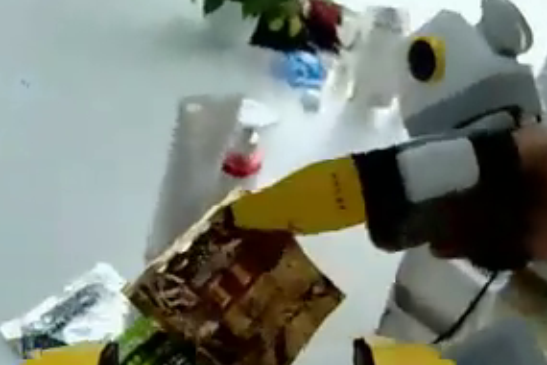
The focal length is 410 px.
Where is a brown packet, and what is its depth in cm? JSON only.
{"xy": [238, 292], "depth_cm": 14.1}
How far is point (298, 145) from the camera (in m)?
0.677
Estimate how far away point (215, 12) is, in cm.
96.2
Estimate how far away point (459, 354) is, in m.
0.254
